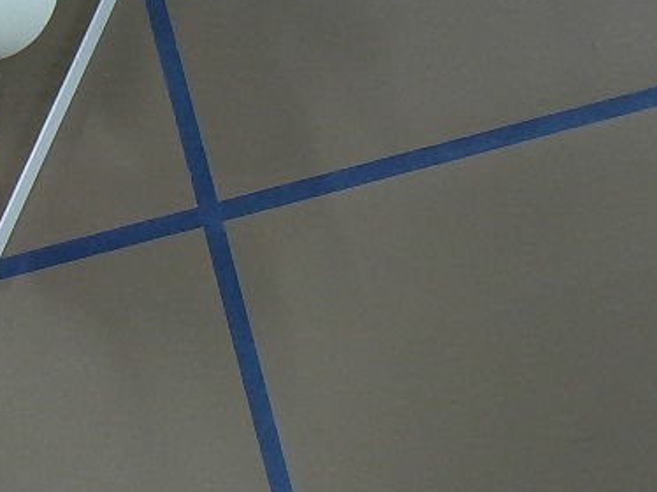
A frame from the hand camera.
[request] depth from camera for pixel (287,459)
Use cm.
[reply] 39.0 cm
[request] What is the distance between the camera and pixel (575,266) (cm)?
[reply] 39.4 cm
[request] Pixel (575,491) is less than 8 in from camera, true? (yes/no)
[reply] No
